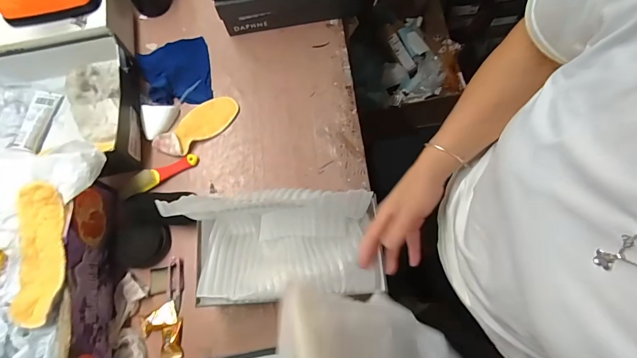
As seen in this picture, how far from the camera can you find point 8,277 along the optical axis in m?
0.533

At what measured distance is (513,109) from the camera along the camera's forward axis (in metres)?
0.432

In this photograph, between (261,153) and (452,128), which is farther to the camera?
(261,153)

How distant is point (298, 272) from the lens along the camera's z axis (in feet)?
1.823

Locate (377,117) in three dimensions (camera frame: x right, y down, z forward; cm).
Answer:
(18.8, -19.5, 114.9)

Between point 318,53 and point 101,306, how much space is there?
0.629 m

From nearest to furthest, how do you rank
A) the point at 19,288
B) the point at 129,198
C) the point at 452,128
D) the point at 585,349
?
the point at 585,349 → the point at 452,128 → the point at 19,288 → the point at 129,198

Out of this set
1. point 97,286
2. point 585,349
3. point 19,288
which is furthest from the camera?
point 97,286

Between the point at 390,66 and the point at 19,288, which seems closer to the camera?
the point at 19,288

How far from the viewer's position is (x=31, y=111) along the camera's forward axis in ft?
2.409

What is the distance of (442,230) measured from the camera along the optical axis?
511mm

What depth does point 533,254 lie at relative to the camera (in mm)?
290

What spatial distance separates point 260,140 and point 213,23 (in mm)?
307

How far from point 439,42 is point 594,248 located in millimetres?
970

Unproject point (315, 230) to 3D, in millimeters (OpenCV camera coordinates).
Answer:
(-4, 87, 599)

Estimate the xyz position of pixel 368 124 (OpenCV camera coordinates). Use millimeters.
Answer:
(166, -180, 1189)

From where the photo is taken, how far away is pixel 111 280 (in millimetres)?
642

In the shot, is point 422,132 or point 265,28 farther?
point 422,132

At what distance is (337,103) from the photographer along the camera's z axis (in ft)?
2.394

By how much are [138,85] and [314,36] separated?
0.393 metres

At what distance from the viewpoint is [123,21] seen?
75.9 centimetres

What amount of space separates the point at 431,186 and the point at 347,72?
38.0cm

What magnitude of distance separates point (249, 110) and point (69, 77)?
33.9 centimetres
